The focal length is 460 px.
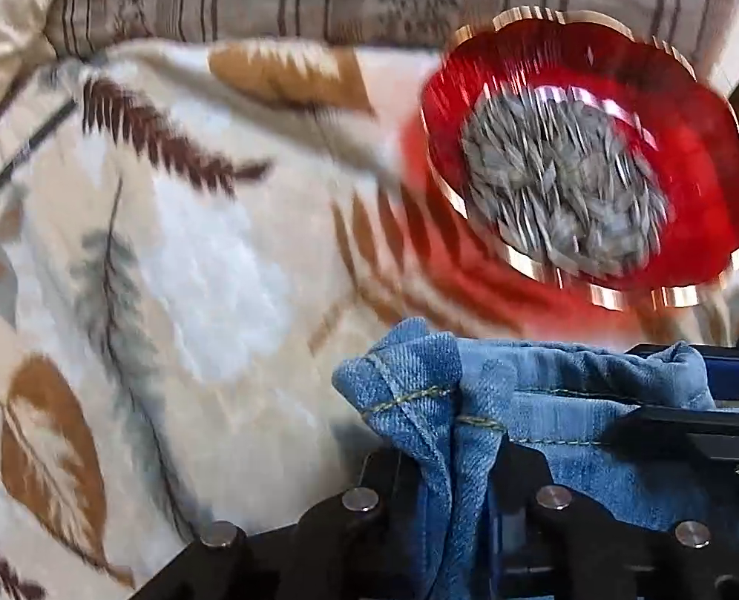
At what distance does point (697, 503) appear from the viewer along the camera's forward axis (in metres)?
0.106

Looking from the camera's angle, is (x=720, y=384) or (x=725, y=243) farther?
(x=725, y=243)

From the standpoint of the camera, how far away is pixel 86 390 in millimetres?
236

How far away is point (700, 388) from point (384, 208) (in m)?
0.189

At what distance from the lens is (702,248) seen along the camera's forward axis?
20.0 centimetres

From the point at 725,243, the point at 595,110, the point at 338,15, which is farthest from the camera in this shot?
the point at 338,15

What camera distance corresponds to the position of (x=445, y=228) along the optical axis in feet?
0.809

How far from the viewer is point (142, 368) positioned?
235 mm

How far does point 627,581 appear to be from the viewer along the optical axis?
0.052 meters

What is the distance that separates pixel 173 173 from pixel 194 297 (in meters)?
0.095

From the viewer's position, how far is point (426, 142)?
22.0cm

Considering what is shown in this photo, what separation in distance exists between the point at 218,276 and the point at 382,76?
15.8 cm

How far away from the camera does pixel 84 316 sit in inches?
9.82

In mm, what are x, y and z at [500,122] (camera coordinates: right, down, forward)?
(78, -110, 259)

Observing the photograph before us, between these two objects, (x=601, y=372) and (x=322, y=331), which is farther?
(x=322, y=331)

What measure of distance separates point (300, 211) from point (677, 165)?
0.798ft

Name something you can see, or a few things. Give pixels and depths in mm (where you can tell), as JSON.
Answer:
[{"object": "blue pants", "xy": [524, 437]}, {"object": "red dish", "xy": [710, 170], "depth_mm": 218}, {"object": "leaf-print blanket", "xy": [168, 244], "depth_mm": 263}]

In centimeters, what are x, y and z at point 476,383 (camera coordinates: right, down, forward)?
(2.4, 1.9, 10.1)
